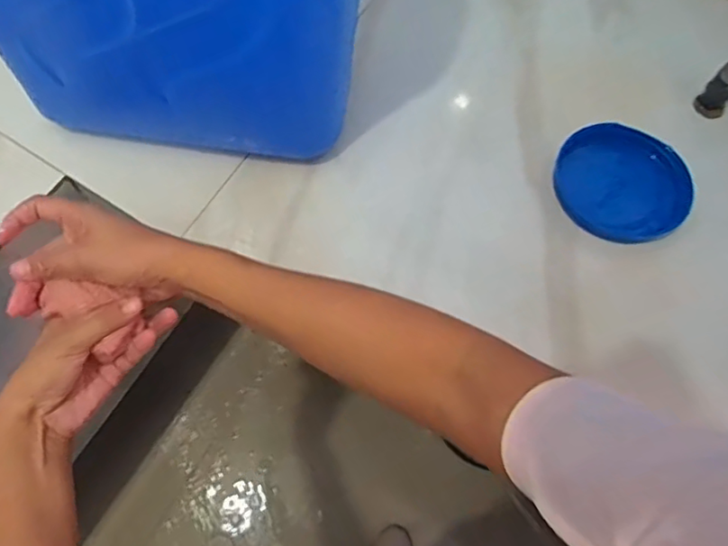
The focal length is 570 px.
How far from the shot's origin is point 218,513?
1.285m

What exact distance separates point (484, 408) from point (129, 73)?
0.365 m

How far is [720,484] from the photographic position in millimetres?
243

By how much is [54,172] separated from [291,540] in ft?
3.312

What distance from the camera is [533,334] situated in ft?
1.750

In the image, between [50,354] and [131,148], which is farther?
[131,148]

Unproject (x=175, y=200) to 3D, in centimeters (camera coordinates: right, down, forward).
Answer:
(-19.1, -7.4, 55.4)

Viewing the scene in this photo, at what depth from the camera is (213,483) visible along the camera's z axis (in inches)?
51.11

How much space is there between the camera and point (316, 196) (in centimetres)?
57.2

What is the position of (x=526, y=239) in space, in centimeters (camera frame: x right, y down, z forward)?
(15.6, -3.5, 56.5)

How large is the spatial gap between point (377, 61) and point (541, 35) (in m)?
0.191

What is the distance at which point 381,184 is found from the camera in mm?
579

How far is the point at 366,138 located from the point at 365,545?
1.001 m

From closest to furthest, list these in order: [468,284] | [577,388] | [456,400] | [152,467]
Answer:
[577,388] → [456,400] → [468,284] → [152,467]

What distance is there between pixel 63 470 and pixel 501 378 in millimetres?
289

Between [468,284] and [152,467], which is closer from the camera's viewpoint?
[468,284]

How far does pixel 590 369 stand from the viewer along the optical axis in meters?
0.523

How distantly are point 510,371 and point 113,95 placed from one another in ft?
1.282

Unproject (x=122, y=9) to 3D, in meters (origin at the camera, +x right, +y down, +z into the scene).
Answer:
(-0.169, -0.185, 0.371)

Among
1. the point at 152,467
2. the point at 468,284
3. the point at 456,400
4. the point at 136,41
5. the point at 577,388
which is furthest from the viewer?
the point at 152,467

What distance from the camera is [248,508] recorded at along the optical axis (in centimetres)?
128.2

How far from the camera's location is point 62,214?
1.301 ft
